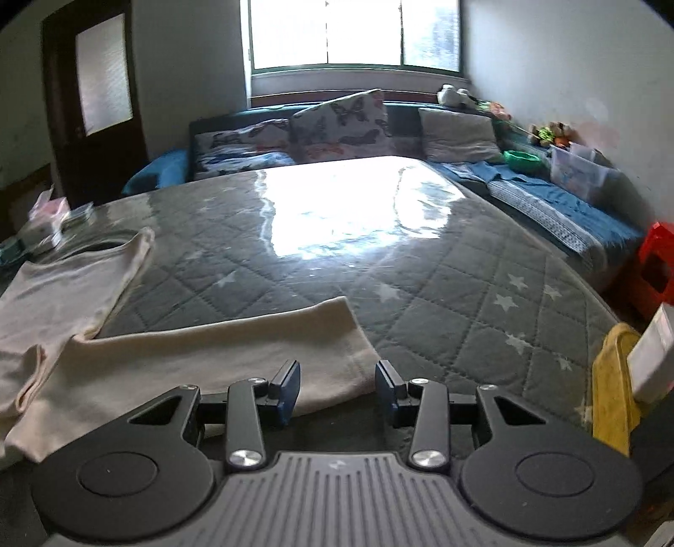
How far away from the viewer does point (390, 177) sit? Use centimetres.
About 50.8cm from the camera.
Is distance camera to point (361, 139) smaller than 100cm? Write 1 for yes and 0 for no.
0
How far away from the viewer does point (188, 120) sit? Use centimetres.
The depth is 175.1cm.
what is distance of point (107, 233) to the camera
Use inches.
Roughly 15.9in from the viewpoint.
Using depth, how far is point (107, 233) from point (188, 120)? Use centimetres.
Approximately 185.0cm.
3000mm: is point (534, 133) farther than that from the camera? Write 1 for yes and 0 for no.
0
